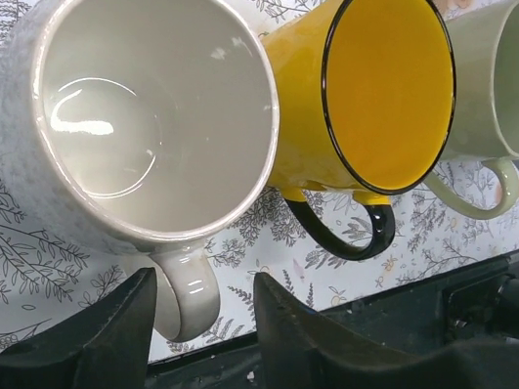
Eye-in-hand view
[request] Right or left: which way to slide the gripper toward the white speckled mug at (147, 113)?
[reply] left
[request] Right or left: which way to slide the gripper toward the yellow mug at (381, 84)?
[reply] right
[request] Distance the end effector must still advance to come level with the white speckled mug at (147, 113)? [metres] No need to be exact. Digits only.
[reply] 0.07
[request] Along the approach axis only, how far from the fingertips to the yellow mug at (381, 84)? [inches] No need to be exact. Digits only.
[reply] 4
